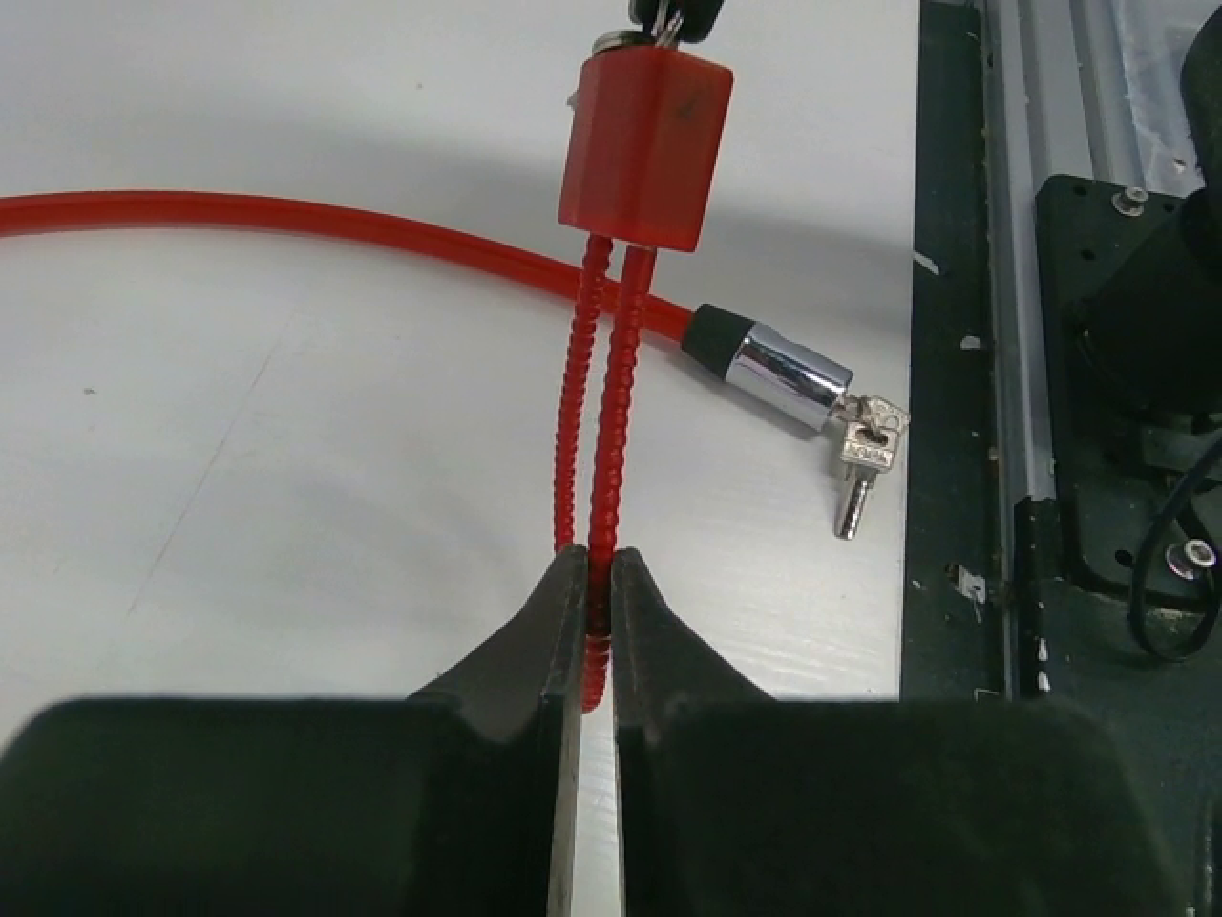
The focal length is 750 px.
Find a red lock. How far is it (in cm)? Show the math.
Location: (652, 104)
Opposite edges: (622, 239), (663, 49)
Span in pixels = sqrt((663 - 622)^2 + (239 - 49)^2) = 194 px
Real span: about 3.0 cm
Distance from the camera = focal length * real span / span in pixels = 750 * 3.0 / 194 = 11.6 cm
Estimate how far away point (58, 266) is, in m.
0.289
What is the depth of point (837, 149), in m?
0.349
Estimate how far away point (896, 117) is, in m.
0.363
